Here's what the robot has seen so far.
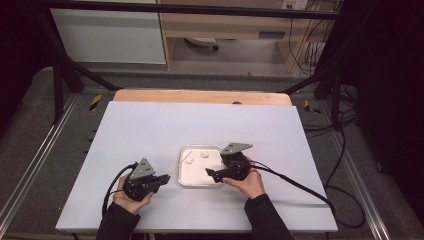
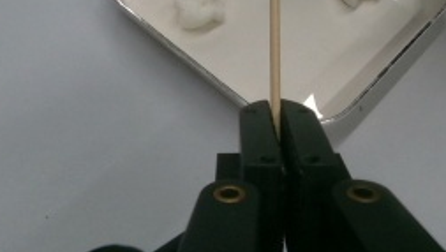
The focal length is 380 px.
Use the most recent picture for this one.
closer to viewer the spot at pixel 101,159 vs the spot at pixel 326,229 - the spot at pixel 326,229
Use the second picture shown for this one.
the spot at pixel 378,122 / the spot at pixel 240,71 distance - 69 mm
